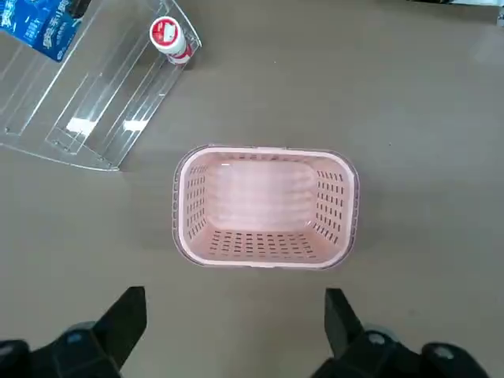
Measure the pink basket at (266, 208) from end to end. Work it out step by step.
Real size ≈ 29.7 cm
Opposite edges: (173, 204), (356, 210)
Apparent size = sqrt((356 - 173)^2 + (210 - 204)^2) = 183 px
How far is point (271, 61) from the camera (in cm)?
63.6
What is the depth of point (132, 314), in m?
0.126
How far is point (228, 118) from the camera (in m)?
0.648
